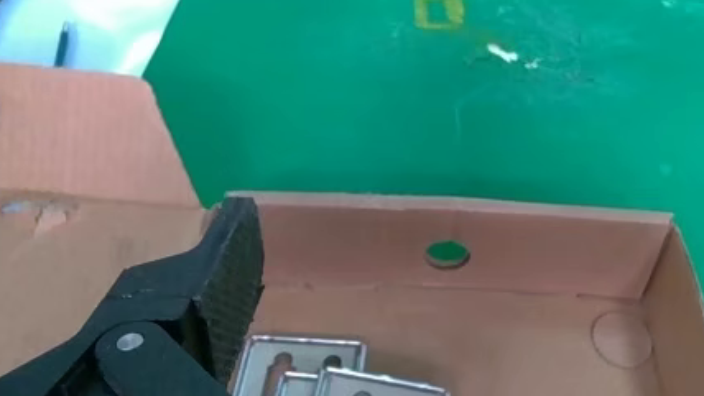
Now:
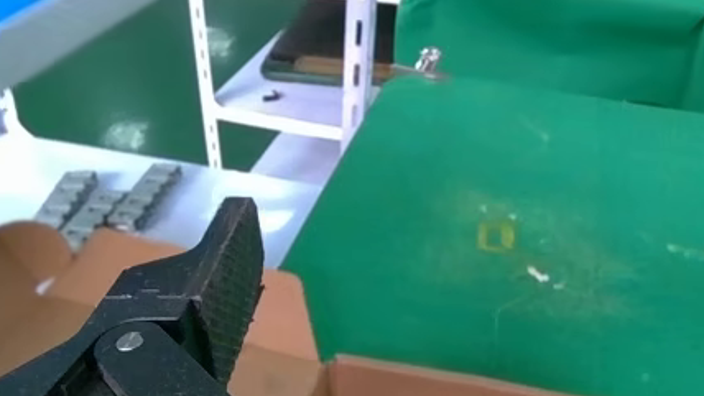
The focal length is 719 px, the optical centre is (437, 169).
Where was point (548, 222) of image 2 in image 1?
out of view
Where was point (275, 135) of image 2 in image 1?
out of view
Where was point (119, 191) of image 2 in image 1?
out of view
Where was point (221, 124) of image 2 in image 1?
out of view
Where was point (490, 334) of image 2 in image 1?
[452, 137]
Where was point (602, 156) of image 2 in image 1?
out of view
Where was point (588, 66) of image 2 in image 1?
out of view
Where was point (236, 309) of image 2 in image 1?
on the gripper
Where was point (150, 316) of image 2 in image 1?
on the gripper
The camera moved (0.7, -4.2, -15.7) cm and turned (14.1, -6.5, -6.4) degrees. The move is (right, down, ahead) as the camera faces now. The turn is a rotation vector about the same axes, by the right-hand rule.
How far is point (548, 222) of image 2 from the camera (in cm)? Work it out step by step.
Match in image 1: out of view, so can't triangulate
Estimated depth: about 63.8 cm
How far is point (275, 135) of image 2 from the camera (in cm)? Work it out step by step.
Match in image 1: out of view, so can't triangulate
Estimated depth: about 216.2 cm
